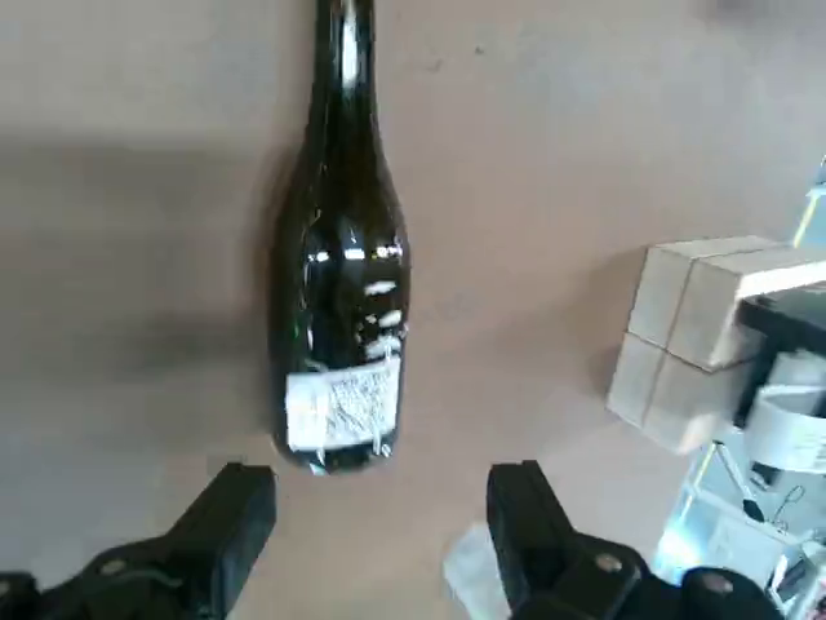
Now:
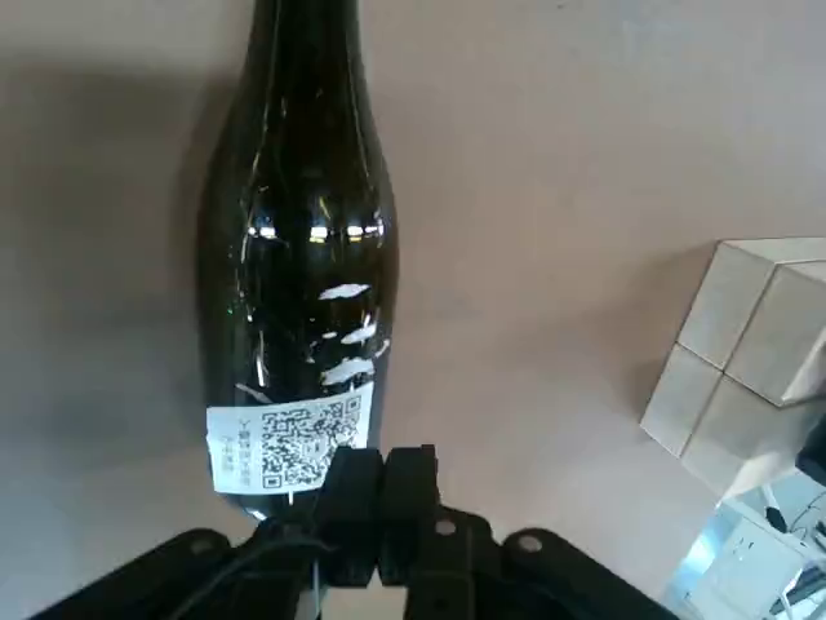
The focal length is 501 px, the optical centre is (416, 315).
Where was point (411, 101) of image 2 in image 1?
[404, 157]
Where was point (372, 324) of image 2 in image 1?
[398, 312]
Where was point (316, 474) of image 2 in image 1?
[362, 429]
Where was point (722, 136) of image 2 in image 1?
[637, 164]
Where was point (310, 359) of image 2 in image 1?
[357, 338]
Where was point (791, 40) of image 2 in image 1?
[676, 92]
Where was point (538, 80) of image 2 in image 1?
[494, 135]
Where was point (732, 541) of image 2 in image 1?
[716, 538]
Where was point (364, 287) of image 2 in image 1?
[393, 285]
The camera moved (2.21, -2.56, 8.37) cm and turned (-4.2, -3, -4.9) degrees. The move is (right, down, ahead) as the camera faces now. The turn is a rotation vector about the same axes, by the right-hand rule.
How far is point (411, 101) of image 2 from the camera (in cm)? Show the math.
In image 1: (404, 157)
Lens distortion: small
Corrected for the turn = (404, 157) rotated by (4.2, 3, 4.9) degrees = (446, 116)
Disparity in x = 446 − 411 = 35 px
Pixels from centre = 446 − 416 = 30 px
Depth = (focal length × move right − pixels from centre × move ahead) / disparity = (501 × 2.21 − 30 × 8.37) / 35 = (1107.21 − 251.1) / 35 = 856.11 / 35 = 24.5 cm
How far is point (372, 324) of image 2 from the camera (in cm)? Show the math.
In image 1: (398, 312)
Lens distortion: small
Corrected for the turn = (398, 312) rotated by (4.2, 3, 4.9) degrees = (426, 275)
Disparity in x = 426 − 372 = 54 px
Pixels from centre = 426 − 416 = 10 px
Depth = (focal length × move right − pixels from centre × move ahead) / disparity = (501 × 2.21 − 10 × 8.37) / 54 = (1107.21 − 83.7) / 54 = 1023.51 / 54 = 19.0 cm
